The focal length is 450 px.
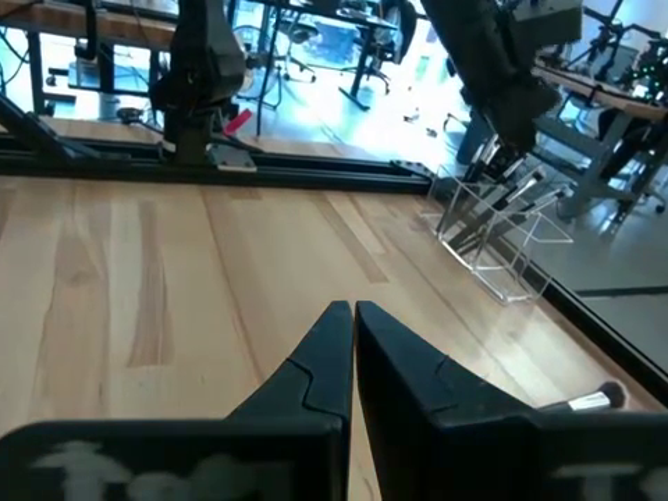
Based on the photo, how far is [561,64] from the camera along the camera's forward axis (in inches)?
135.43

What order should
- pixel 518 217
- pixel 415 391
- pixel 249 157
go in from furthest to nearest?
pixel 249 157 > pixel 518 217 > pixel 415 391

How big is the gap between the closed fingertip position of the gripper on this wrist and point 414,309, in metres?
0.337

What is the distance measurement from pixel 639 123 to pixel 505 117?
3302 millimetres

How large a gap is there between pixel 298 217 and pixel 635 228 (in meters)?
3.620

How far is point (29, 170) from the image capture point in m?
0.464

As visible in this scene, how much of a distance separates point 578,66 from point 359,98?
6.010 ft

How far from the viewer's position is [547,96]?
1.264ft

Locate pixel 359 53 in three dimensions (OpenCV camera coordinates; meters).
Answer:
(0.250, -1.954, 4.476)

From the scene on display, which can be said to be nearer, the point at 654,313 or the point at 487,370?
the point at 487,370

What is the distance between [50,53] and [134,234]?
2441 mm

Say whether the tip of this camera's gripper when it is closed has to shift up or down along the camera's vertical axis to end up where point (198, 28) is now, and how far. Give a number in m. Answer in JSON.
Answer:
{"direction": "up", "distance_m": 0.249}

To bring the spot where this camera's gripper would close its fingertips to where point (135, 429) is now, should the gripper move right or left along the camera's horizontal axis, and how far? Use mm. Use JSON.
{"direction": "left", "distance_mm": 22}

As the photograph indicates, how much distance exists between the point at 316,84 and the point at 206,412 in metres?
4.474

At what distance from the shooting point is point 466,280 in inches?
20.03

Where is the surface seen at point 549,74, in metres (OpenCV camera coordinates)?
(1.552, -1.274, 3.300)

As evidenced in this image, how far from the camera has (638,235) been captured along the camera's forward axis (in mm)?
3237

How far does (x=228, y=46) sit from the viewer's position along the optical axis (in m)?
0.480

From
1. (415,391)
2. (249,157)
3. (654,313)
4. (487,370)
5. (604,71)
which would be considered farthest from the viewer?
(604,71)

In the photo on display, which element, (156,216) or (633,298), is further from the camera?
(633,298)

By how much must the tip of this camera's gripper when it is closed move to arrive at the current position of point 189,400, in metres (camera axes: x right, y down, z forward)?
(-0.101, 0.080, 0.182)

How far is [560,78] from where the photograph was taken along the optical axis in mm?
3209

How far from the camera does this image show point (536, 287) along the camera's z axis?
1.682ft

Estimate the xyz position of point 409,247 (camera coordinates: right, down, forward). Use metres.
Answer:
(0.089, -0.004, 0.540)

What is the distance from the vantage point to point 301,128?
3.213 m

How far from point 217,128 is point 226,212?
141mm

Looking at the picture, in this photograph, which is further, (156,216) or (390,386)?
(156,216)
